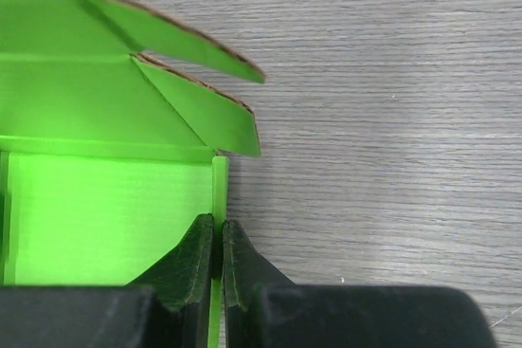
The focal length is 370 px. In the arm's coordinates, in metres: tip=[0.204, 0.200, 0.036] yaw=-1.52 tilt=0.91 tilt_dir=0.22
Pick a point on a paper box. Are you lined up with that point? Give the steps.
Paper box: at (76, 163)
Spot straight below the gripper: (217, 227)
Offset right in the image ~ -0.074 m
Offset up in the image ~ 0.027 m
Image right, in the arm's axes = (cos(yaw), sin(yaw)) = (cos(-1.52), sin(-1.52)) = (0.051, -0.999)
Image up, in the arm's axes = (-sin(yaw), cos(yaw)) = (0.999, 0.051)
Move = offset right * image right + offset up * image up = -0.074 * (0.051, -0.999) + 0.027 * (0.999, 0.051) = (0.023, 0.075) m
Goal = tip + move = (0.204, 0.200) + (0.023, 0.075) = (0.227, 0.275) m
Length of the move = sqrt(0.023**2 + 0.075**2) = 0.078 m
Lined up (within 0.02 m)? 0.078 >= 0.02, so no
